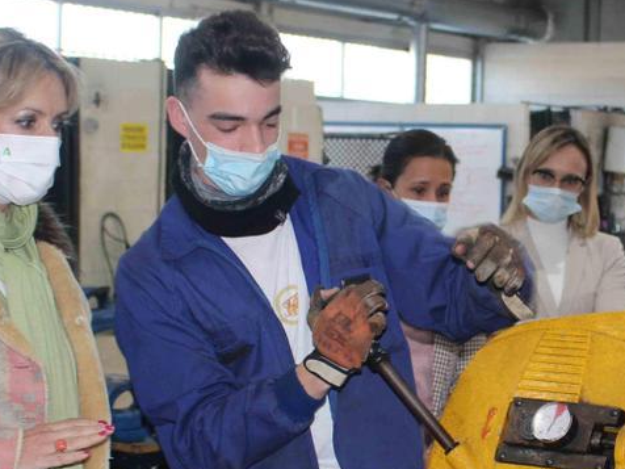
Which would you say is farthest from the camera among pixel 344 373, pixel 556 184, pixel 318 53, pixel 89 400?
pixel 318 53

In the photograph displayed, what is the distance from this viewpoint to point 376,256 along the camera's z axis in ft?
6.57

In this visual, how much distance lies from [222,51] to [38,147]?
0.26m

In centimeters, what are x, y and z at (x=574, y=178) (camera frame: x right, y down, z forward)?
(60, -13, 343)

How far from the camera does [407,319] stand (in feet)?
7.00

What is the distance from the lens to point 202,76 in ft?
6.35

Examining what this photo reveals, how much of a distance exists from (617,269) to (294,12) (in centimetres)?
1000

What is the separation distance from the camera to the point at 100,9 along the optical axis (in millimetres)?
12021

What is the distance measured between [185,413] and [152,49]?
425 inches

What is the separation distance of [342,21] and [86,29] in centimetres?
274

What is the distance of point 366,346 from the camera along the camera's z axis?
1.71 m

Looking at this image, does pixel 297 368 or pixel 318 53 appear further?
pixel 318 53

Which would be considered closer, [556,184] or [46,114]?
[46,114]

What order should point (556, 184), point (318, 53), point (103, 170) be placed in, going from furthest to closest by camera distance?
point (318, 53), point (103, 170), point (556, 184)

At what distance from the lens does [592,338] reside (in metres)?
1.81

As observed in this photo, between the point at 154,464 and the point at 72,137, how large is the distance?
3.83 m

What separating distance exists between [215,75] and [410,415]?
1.64ft

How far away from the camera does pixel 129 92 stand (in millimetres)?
6767

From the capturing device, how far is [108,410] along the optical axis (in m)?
2.05

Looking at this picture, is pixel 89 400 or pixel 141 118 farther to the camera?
pixel 141 118

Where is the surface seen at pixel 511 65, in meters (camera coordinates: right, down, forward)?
(1.92, -1.64, 14.71)

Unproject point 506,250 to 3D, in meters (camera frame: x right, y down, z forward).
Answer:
(0.23, 0.02, 1.84)

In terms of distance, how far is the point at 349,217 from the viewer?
6.54ft
